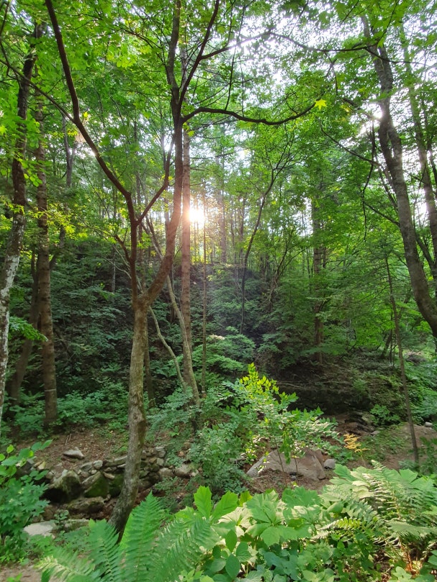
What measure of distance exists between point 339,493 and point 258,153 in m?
9.73

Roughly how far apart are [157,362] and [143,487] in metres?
4.46

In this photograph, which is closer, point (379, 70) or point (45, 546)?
point (45, 546)

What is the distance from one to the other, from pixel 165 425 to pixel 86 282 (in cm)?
837

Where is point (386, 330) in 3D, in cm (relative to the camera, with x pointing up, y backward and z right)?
(-143, -970, 613)

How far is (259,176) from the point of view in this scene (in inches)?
448

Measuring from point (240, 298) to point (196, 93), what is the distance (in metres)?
8.62

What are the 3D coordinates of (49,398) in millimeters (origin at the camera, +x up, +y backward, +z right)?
(-2730, -7291, -4248)

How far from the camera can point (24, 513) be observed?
3.91 metres

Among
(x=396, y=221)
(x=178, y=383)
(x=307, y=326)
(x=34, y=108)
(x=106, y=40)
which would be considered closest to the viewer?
(x=106, y=40)

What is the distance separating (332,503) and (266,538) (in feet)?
2.54

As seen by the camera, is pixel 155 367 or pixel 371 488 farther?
pixel 155 367

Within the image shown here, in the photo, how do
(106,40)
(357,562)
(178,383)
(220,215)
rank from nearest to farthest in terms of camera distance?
(357,562) < (106,40) < (178,383) < (220,215)

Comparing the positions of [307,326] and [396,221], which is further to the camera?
[307,326]

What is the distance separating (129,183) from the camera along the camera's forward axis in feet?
17.2

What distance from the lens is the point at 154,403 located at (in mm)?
7992

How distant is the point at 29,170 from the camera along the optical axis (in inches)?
198

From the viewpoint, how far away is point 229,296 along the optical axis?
1259 centimetres

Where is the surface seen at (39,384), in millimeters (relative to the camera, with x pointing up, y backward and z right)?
(-2819, -8701, -5346)

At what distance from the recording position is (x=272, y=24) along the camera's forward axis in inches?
129

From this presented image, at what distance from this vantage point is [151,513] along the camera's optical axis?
69.0 inches

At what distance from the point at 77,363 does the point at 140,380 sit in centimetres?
679

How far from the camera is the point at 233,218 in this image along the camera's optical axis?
635 inches
